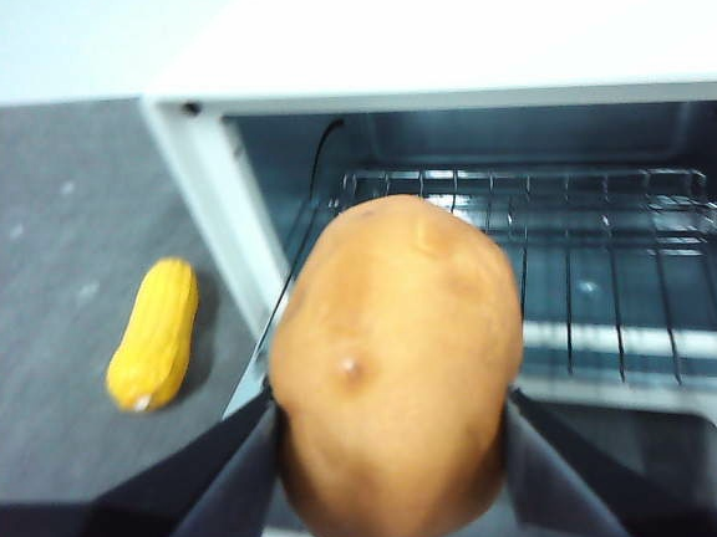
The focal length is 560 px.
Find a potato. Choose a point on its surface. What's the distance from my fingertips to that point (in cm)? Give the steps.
Where the fingertips would meet: at (397, 399), depth: about 13.4 cm
Potato: at (395, 354), depth: about 10.5 cm
Forward = object depth - fingertip depth = 10.5 - 13.4 = -2.9 cm
Right of the fingertips: about 0.0 cm
Down from the fingertips: about -1.4 cm
Total distance = sqrt(forward^2 + right^2 + down^2) = sqrt((-2.9)^2 + 0.0^2 + (-1.4)^2) = 3.2 cm
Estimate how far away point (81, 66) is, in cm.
72.1
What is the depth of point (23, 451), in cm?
36.5
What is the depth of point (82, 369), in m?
0.41
